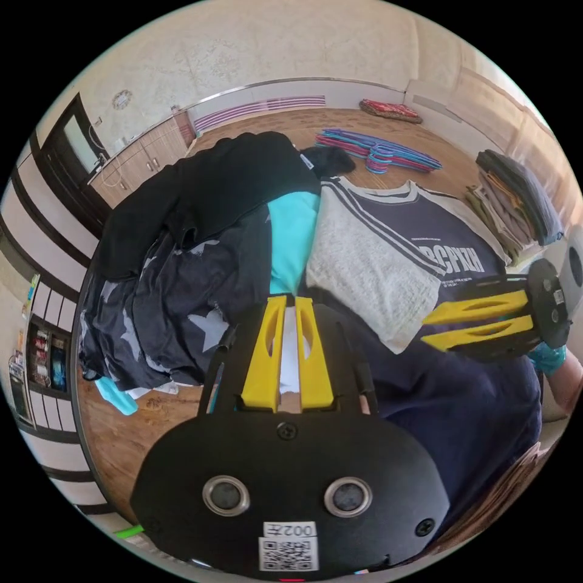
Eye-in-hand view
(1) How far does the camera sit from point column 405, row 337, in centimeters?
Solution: It's 19.4 centimeters away.
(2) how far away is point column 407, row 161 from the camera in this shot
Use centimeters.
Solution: Depth: 42.4 centimeters.
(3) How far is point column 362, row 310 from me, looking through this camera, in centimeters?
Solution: Maybe 19.6 centimeters.
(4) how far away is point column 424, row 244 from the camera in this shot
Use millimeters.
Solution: Looks like 287 millimeters.
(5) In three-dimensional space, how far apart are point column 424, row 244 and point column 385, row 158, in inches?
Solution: 12.4 inches or so.
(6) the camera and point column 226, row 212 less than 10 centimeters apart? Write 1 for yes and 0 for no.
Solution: 0
